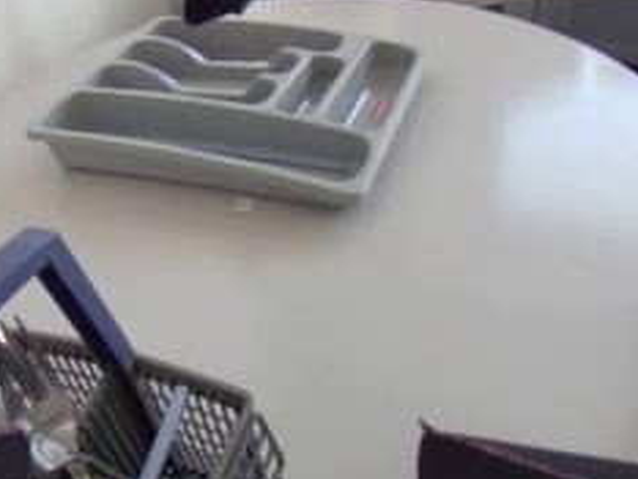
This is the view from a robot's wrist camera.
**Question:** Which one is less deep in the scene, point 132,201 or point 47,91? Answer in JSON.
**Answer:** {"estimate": "point 132,201"}

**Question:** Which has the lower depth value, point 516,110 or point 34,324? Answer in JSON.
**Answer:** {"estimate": "point 34,324"}

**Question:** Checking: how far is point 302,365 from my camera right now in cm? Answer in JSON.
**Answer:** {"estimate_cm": 41.7}

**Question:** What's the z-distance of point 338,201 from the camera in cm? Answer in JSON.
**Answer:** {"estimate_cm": 51.3}

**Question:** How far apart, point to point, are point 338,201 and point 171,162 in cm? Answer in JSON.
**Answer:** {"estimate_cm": 16.2}

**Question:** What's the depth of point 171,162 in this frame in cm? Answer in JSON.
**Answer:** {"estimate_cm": 55.7}

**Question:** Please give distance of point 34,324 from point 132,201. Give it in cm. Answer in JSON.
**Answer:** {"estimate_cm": 15.9}

